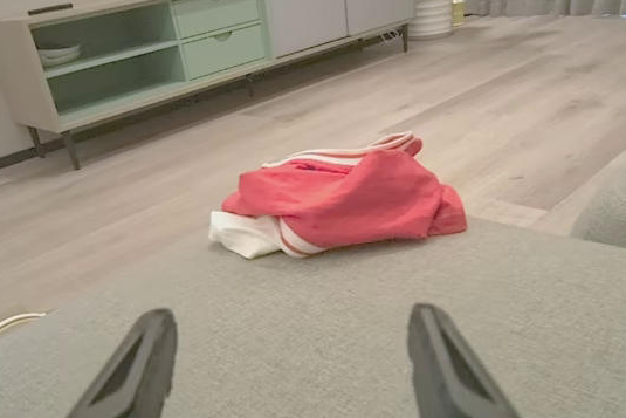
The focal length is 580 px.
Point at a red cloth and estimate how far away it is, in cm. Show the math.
Position in the image: (353, 196)
Edge pixels: (239, 214), (438, 181)
Span in the image = √((438 - 239)² + (214 - 181)²) = 202 px
Physical span ≈ 16.0 cm
Depth = focal length · physical span / span in the image = 580 · 16.0 / 202 = 45.9 cm
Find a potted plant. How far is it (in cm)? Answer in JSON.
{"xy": [431, 26], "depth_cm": 324.0}
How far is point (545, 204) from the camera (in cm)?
129.2
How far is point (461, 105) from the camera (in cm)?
204.6
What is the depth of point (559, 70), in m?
2.290
